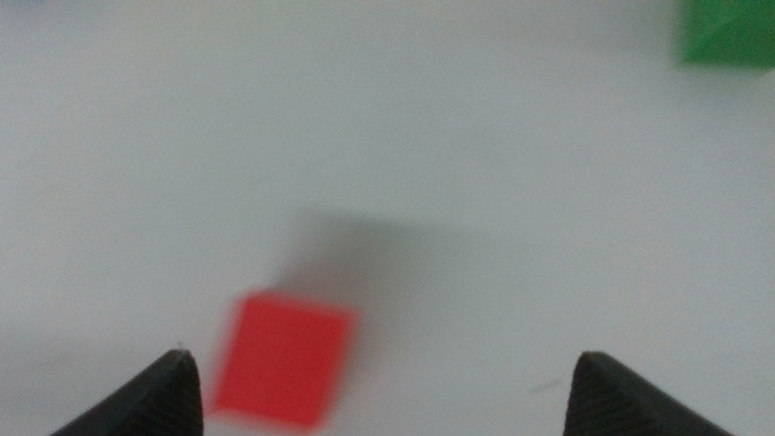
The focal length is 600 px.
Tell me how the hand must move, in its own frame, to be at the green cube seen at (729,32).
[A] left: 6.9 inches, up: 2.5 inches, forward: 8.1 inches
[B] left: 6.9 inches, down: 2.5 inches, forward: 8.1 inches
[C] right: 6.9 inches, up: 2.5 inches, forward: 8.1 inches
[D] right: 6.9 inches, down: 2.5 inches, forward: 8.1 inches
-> C
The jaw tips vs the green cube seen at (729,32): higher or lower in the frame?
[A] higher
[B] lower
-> B
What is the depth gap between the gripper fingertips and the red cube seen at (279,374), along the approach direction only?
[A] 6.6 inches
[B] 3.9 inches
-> B
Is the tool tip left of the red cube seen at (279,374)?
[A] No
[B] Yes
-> A
